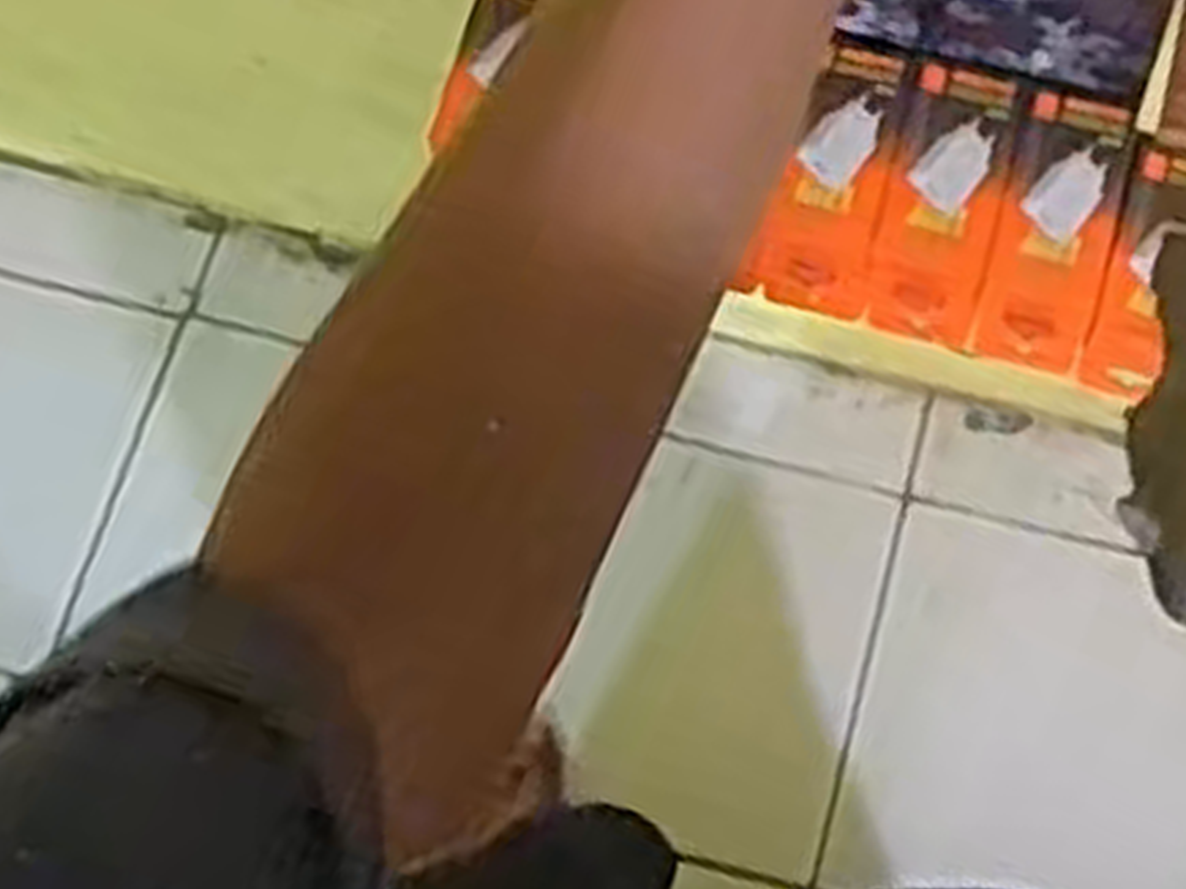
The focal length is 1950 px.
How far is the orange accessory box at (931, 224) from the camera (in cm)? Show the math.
Endpoints: (970, 77), (911, 341)
Actual size ≈ 13.2 cm
Apparent size = √((970 - 911)² + (341 - 77)²) = 271 px
Distance = focal length · actual size / apparent size = 1950 · 13.2 / 271 = 95.0 cm
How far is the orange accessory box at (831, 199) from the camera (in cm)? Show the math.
Endpoints: (871, 49), (797, 309)
Actual size ≈ 13.2 cm
Apparent size = √((871 - 797)² + (309 - 49)²) = 270 px
Distance = focal length · actual size / apparent size = 1950 · 13.2 / 270 = 95.3 cm
